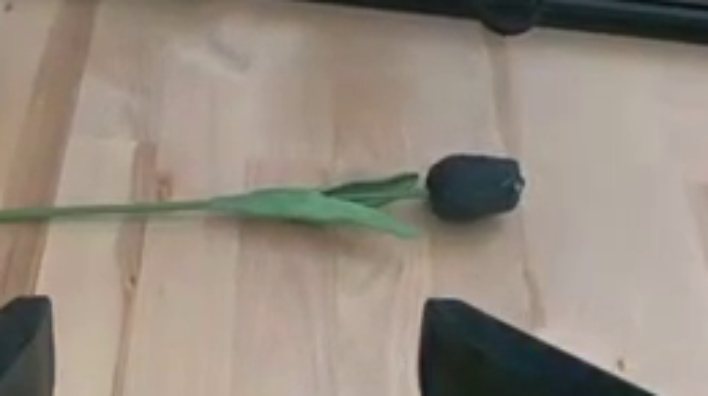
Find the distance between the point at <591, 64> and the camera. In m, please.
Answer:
0.565 metres.
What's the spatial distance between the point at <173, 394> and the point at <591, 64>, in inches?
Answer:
13.0 inches.
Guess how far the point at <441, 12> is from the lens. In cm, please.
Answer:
56.3 centimetres.
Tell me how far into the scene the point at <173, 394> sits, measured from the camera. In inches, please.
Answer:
15.0 inches.
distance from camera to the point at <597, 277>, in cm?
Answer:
47.0 centimetres.
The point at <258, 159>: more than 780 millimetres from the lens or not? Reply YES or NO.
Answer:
NO.
